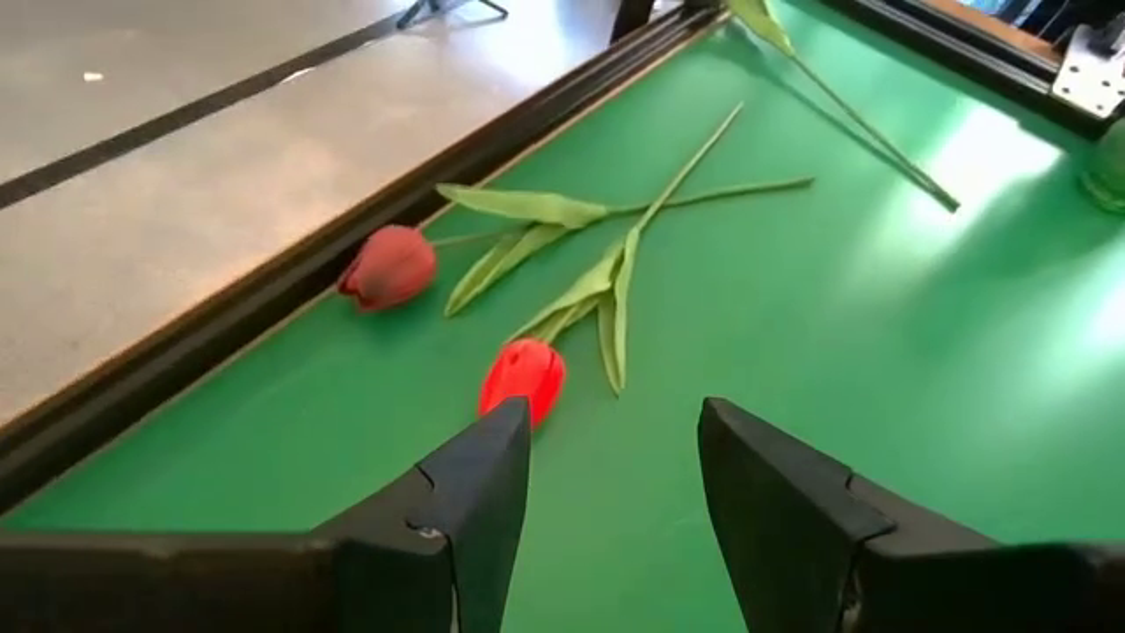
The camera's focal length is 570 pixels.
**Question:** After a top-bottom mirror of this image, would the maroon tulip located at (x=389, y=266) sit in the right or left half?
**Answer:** left

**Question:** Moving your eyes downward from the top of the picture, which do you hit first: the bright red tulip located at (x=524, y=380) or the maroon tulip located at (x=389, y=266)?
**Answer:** the maroon tulip

